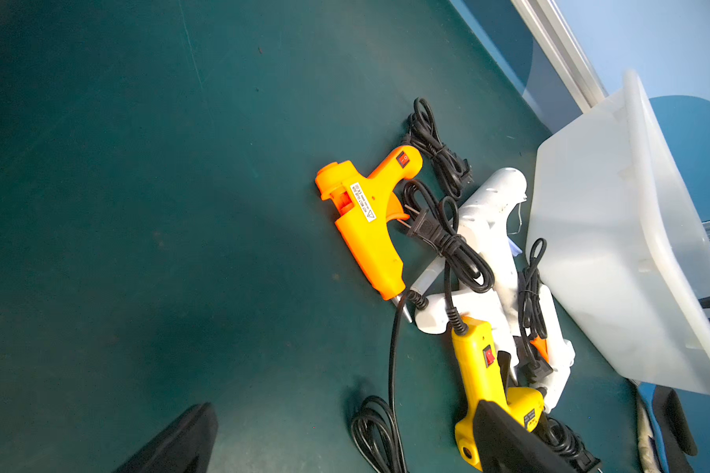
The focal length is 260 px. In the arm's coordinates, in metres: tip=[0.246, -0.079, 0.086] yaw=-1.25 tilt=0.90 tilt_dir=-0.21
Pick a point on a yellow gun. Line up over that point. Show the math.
Yellow gun: at (478, 369)
Spot straight below the gripper: (282, 372)
Gap right in the image ≈ 0.139 m
Gap up in the image ≈ -0.005 m
Image right, in the arm's axes = (cos(yaw), sin(yaw)) = (cos(-1.25), sin(-1.25)) = (0.315, -0.949)
Image up, in the arm's axes = (-sin(yaw), cos(yaw)) = (0.949, 0.315)
Move = gap right × image right + gap up × image up = 0.139 × (0.315, -0.949) + (-0.005) × (0.949, 0.315) = (0.039, -0.133) m
Target = tip + move = (0.246, -0.079) + (0.039, -0.133) = (0.285, -0.212) m
Length of the move = √(0.039² + (-0.133)²) = 0.139 m
Lined up before moving (within 0.02 m)? 0.139 ≥ 0.02, so no
